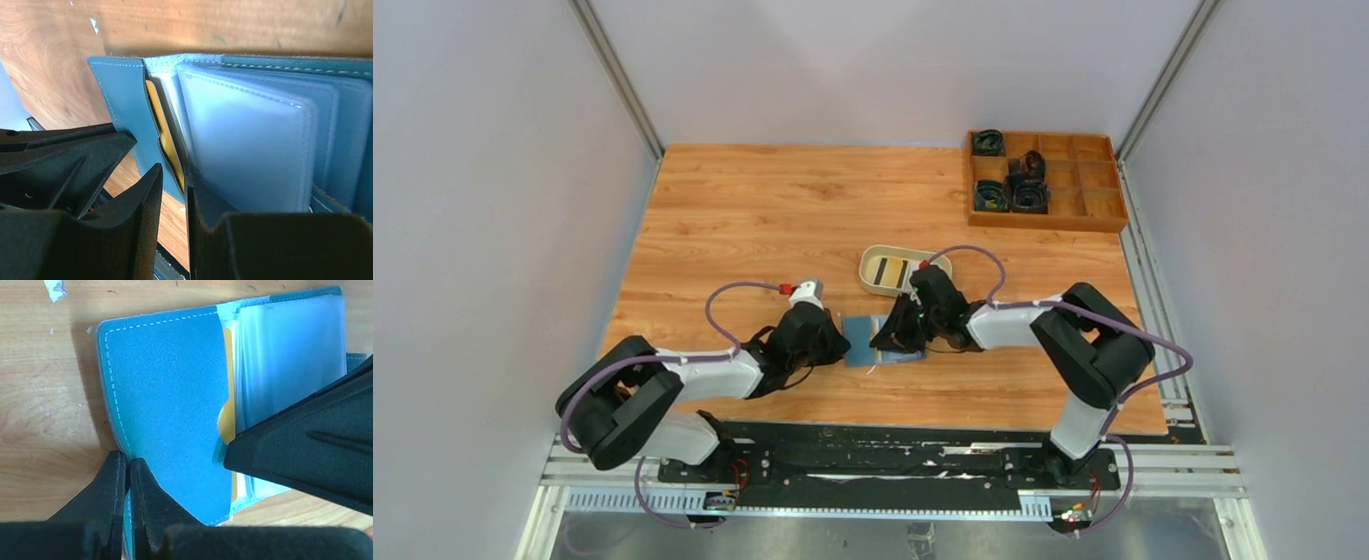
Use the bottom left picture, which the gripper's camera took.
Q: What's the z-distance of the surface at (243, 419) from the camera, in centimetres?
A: 18.0
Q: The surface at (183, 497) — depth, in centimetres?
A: 16.5
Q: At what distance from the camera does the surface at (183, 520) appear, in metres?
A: 0.083
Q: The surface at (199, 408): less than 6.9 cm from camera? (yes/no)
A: no
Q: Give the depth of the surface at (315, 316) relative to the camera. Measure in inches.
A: 8.1
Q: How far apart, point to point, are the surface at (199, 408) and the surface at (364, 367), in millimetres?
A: 72
